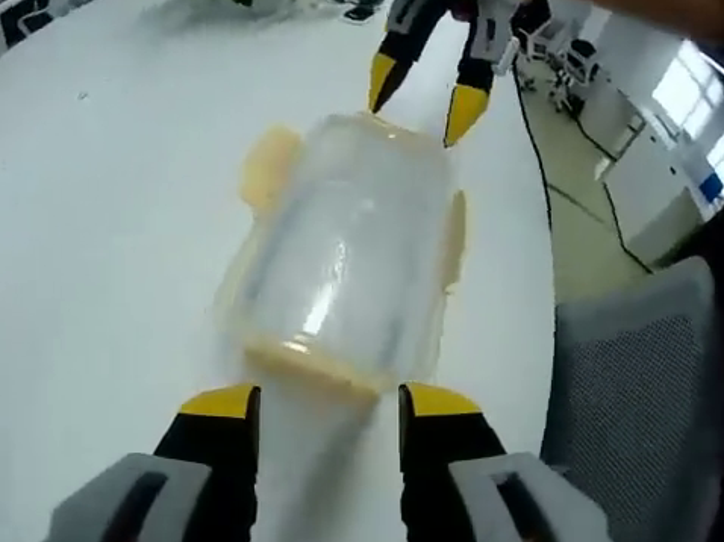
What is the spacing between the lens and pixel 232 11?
1.402 feet

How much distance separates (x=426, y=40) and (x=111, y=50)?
1.611 ft

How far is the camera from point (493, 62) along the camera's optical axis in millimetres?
174

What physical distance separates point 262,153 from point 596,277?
195.5 centimetres

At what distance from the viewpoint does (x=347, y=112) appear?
330mm

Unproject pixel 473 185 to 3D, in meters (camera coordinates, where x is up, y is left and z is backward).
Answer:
(0.090, -0.122, -0.326)

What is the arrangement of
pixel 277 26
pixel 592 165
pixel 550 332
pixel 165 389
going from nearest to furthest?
pixel 165 389, pixel 550 332, pixel 277 26, pixel 592 165

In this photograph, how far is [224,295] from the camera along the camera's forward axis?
20.1cm

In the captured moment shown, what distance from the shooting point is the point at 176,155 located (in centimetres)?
24.2

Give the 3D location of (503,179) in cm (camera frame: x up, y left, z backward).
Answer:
(10.7, -17.3, -35.1)

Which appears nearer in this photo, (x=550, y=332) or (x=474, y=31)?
(x=474, y=31)

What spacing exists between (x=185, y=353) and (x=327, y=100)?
304mm

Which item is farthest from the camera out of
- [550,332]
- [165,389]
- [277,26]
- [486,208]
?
[277,26]

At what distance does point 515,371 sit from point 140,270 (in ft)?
0.98

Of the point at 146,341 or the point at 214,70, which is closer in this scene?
the point at 146,341

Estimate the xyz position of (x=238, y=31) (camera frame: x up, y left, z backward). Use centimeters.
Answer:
(38.5, 19.8, -38.4)

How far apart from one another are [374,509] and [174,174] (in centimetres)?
29.6

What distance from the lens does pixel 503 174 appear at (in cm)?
35.5

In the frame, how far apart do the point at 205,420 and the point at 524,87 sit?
3692 mm

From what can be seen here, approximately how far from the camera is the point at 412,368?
0.21m

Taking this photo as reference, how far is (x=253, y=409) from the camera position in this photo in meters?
0.09

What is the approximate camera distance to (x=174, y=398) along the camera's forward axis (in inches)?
6.32

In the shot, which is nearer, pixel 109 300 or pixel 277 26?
pixel 109 300
